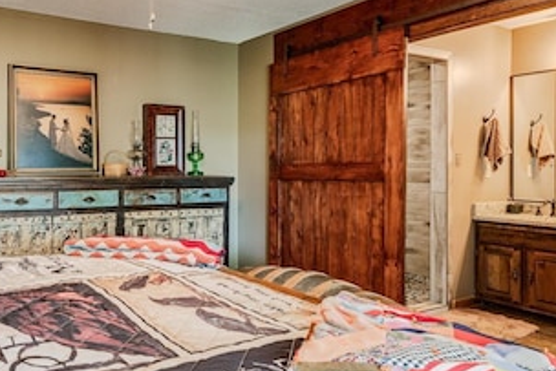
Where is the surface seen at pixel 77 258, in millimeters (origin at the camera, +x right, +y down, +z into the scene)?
(-948, 346, 2119)

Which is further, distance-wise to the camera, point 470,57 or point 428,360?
point 470,57

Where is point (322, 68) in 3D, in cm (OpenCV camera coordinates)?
(32, -98, 410)

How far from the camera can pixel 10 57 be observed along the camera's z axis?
136 inches

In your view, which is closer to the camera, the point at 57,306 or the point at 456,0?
the point at 57,306

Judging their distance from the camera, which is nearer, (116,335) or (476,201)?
(116,335)

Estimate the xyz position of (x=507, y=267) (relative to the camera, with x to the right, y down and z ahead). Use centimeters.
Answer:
(183, 67, 454)

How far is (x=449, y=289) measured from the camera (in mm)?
4574

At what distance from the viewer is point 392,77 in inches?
143

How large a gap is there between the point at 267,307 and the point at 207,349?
448 millimetres

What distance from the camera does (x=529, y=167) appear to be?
489 cm

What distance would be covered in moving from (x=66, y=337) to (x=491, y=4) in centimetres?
302

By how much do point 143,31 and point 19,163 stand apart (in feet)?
5.50

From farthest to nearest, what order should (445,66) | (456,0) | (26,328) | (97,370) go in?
(445,66) → (456,0) → (26,328) → (97,370)

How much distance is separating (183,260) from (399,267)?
6.31 feet

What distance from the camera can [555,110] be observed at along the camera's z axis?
15.6 ft

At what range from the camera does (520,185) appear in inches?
194

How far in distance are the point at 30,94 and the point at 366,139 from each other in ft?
8.82

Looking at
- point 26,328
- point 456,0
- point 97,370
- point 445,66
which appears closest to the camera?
point 97,370

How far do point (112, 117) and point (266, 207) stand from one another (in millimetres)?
1701

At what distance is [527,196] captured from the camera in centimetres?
489

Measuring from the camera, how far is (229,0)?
11.8ft

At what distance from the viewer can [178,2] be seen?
3.57 meters
